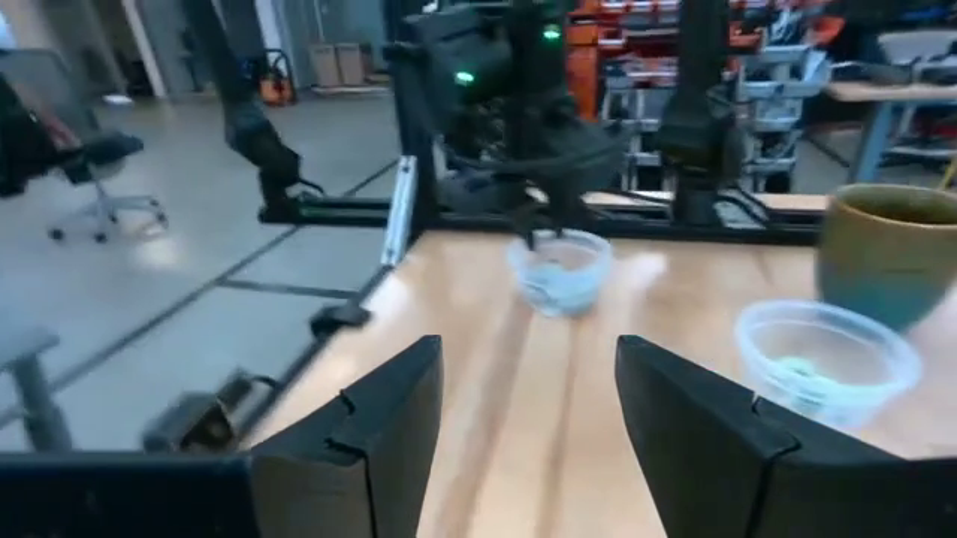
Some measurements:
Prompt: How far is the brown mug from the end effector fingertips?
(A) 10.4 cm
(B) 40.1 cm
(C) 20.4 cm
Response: (B)

